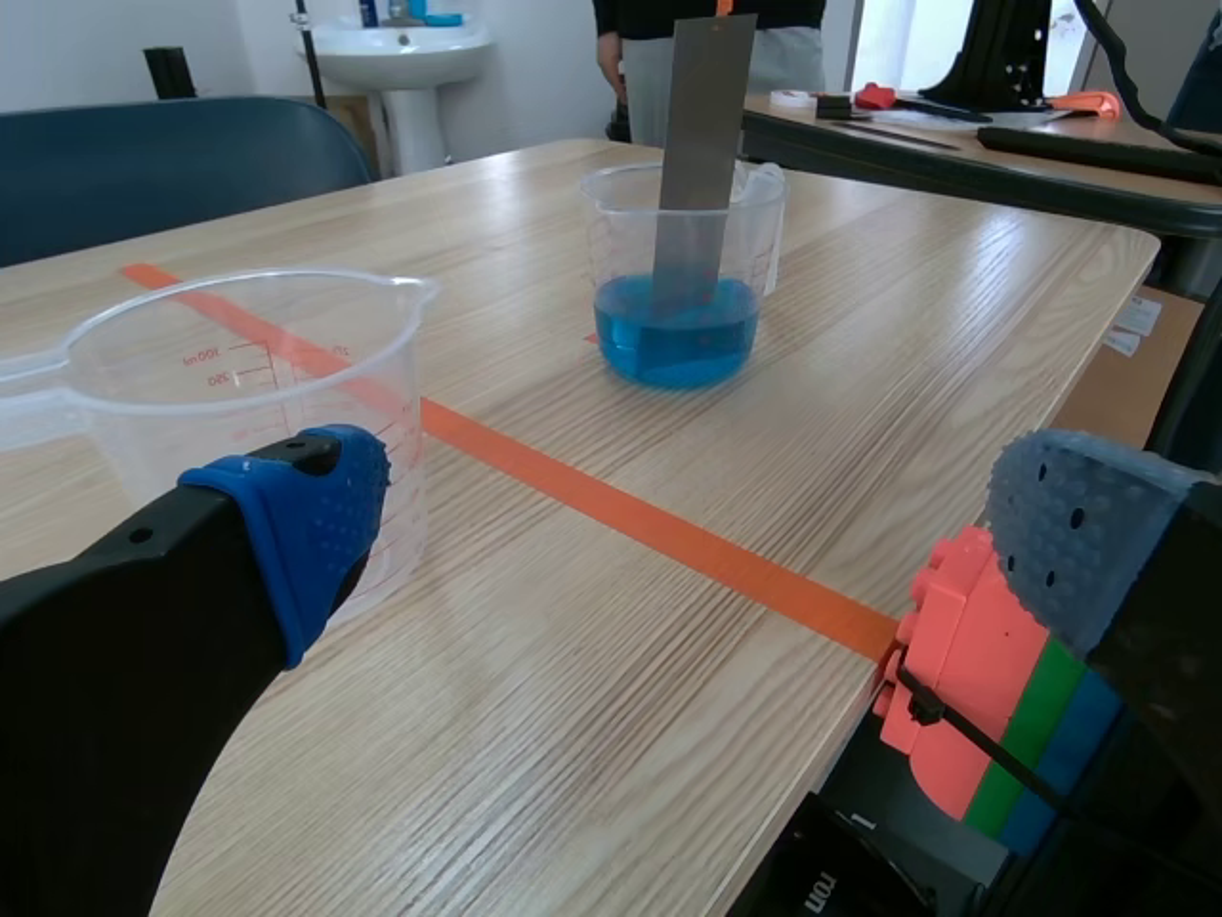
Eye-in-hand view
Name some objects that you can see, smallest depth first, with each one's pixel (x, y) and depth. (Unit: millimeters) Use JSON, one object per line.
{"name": "clear plastic measuring cup", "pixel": [168, 381], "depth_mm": 219}
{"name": "orange tape strip", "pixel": [827, 612], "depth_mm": 235}
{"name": "clear plastic measuring cup", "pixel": [678, 293], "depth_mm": 322}
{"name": "gray metal strip", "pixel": [711, 54], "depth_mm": 331}
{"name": "dark blue chair", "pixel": [71, 180], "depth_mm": 559}
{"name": "cardboard box", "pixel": [1119, 394], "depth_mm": 647}
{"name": "white sink", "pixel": [405, 65], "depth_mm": 1832}

